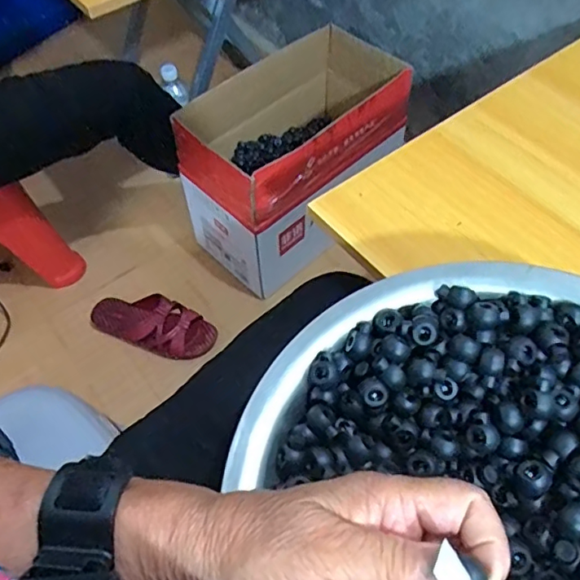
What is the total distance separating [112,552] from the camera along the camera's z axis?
0.823 ft

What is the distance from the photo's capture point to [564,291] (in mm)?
337

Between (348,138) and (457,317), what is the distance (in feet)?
2.103

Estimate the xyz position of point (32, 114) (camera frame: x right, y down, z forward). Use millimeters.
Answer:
(-393, -269, 844)

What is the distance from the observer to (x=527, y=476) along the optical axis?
29.7cm

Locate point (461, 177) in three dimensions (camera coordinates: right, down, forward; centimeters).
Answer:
(16.2, -10.6, 52.3)

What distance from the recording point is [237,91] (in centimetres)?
97.6

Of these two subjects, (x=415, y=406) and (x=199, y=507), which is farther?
(x=415, y=406)

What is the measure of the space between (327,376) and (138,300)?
743 millimetres

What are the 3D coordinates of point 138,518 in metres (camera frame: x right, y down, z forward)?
(-0.069, 0.105, 0.253)

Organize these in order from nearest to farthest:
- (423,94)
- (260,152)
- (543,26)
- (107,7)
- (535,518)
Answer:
(535,518) < (107,7) < (543,26) < (260,152) < (423,94)

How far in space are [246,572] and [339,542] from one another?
4.1cm

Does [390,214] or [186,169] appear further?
[186,169]

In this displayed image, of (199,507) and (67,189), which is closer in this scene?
(199,507)

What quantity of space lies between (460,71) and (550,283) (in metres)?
0.851

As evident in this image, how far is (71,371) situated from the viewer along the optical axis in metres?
0.981

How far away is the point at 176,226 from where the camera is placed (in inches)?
46.80

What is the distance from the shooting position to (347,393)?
34.8 cm

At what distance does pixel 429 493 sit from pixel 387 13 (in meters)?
1.113

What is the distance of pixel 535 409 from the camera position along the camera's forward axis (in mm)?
295

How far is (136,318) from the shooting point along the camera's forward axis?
1.002 meters

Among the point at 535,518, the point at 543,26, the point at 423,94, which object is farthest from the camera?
the point at 423,94

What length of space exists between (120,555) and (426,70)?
1.108 metres
